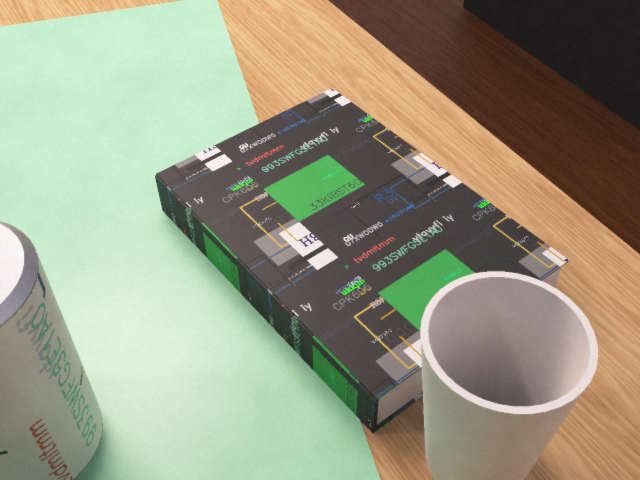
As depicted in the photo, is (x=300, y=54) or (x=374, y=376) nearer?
(x=374, y=376)

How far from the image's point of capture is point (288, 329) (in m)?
0.402

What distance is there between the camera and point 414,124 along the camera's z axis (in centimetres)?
53.9

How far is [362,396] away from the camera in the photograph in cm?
36.4

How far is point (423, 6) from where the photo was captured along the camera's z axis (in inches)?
83.46

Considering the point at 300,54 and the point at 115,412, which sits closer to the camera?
the point at 115,412

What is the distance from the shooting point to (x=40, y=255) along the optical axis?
45.8cm

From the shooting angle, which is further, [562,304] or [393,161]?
[393,161]

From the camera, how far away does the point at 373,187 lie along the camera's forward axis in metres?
0.451

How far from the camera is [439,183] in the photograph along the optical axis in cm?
45.2

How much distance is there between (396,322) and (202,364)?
0.338ft

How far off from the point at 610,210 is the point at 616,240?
118.6 centimetres

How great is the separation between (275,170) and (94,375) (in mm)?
154

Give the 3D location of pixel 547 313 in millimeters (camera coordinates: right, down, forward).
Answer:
(93, 30, 321)

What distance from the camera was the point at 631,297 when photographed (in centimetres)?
43.3

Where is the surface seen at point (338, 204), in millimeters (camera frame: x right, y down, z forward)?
(10, -20, 441)

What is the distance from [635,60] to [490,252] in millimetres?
1443
